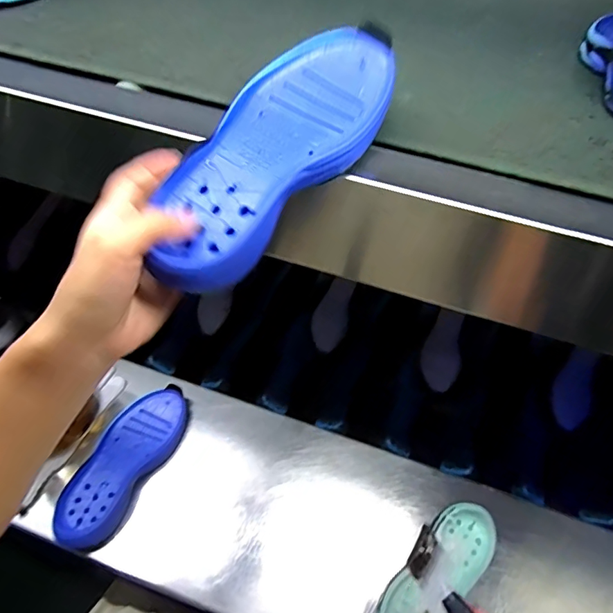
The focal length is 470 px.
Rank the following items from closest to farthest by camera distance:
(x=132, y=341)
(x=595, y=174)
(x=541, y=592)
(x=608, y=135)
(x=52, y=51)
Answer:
(x=132, y=341), (x=595, y=174), (x=608, y=135), (x=52, y=51), (x=541, y=592)

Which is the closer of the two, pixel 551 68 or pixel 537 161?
pixel 537 161

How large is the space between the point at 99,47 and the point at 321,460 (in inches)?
20.42

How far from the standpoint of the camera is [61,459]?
0.593 meters

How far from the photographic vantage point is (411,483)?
1.944ft

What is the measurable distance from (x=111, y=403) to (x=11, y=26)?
1.487ft

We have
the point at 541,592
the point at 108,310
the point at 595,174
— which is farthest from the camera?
the point at 541,592

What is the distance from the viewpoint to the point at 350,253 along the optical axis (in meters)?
0.836

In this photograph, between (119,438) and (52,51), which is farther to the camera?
(119,438)

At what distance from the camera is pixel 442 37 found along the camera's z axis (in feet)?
1.594

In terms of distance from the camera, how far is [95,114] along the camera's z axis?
13.42 inches

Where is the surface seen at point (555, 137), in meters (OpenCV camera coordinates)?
(0.192, -0.130, 0.358)

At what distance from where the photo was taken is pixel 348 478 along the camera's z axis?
60.3 cm

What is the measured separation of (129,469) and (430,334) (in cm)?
48.9

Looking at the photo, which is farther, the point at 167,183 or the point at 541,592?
the point at 541,592

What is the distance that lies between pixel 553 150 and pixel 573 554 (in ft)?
1.579

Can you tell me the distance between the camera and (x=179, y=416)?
2.063ft

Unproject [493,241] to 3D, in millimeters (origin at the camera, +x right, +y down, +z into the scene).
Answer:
(272, -94, 676)

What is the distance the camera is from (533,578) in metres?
0.538

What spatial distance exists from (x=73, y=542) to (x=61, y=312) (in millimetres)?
397

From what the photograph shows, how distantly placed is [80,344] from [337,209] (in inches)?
24.46

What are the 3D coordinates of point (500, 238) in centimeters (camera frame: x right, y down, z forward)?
(27.9, -9.8, 66.9)

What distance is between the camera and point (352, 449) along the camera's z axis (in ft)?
2.053
